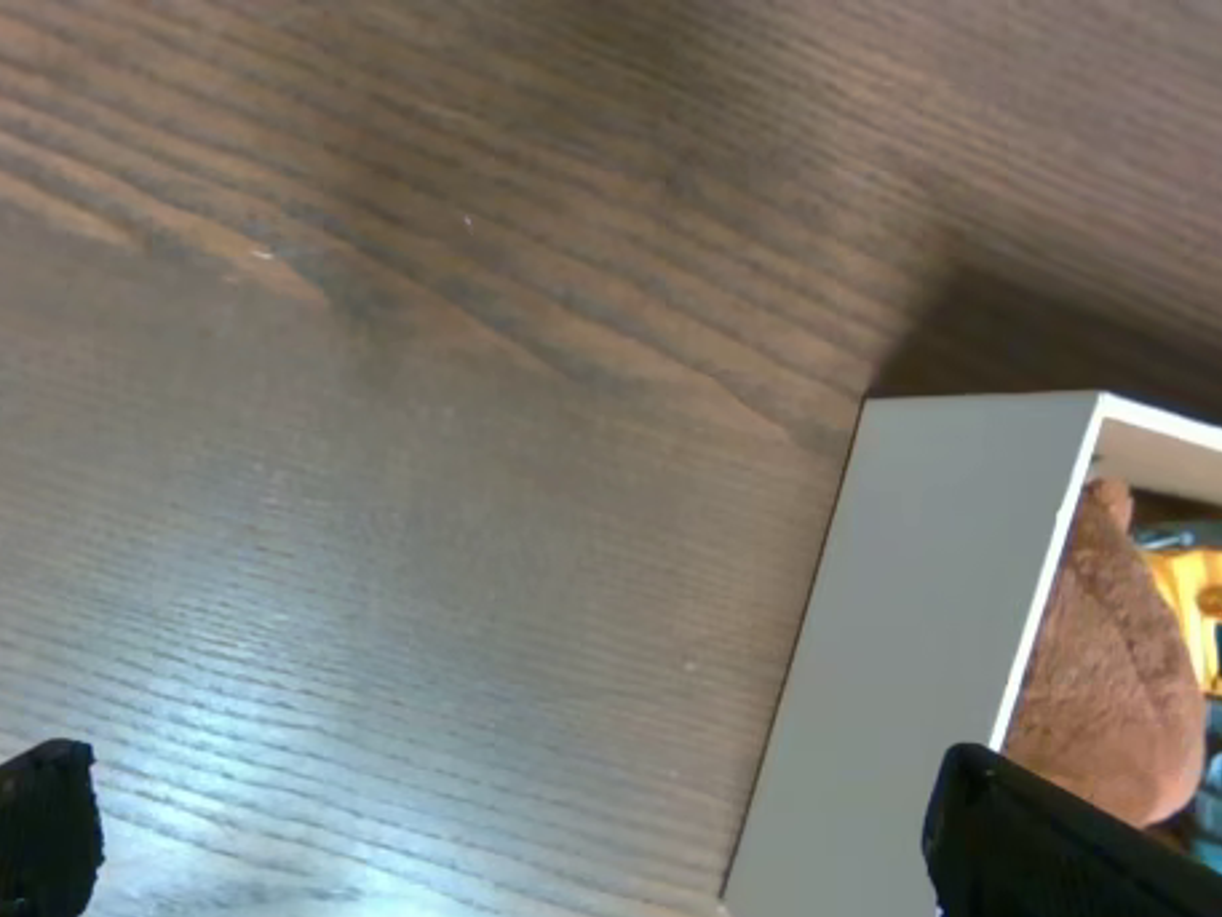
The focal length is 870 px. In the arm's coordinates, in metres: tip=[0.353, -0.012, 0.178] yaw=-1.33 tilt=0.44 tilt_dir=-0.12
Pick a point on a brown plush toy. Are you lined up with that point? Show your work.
Brown plush toy: pixel (1111, 723)
Spot straight below the gripper: (402, 560)
Offset right in the image ≈ 0.177 m
Offset up in the image ≈ -0.031 m
Image right, in the arm's axes = (cos(yaw), sin(yaw)) = (cos(-1.33), sin(-1.33)) = (0.238, -0.971)
Image up, in the arm's axes = (-sin(yaw), cos(yaw)) = (0.971, 0.238)
Move = offset right × image right + offset up × image up = 0.177 × (0.238, -0.971) + (-0.031) × (0.971, 0.238) = (0.012, -0.179) m
New position = tip + move = (0.353, -0.012) + (0.012, -0.179) = (0.365, -0.191) m
Distance to move = √(0.012² + (-0.179)²) = 0.179 m
Lined up (within 0.02 m)? 0.179 ≥ 0.02, so no
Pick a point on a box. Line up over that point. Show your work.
Box: pixel (966, 469)
Spot straight below the gripper: (402, 560)
Offset right in the image ≈ 0.151 m
Offset up in the image ≈ 0.033 m
Image right, in the arm's axes = (cos(yaw), sin(yaw)) = (cos(-1.33), sin(-1.33)) = (0.238, -0.971)
Image up, in the arm's axes = (-sin(yaw), cos(yaw)) = (0.971, 0.238)
Move = offset right × image right + offset up × image up = 0.151 × (0.238, -0.971) + 0.033 × (0.971, 0.238) = (0.068, -0.139) m
New position = tip + move = (0.353, -0.012) + (0.068, -0.139) = (0.421, -0.151) m
Distance to move = √(0.068² + (-0.139)²) = 0.155 m
Lined up to begin with (within 0.02 m)? 0.155 ≥ 0.02, so no
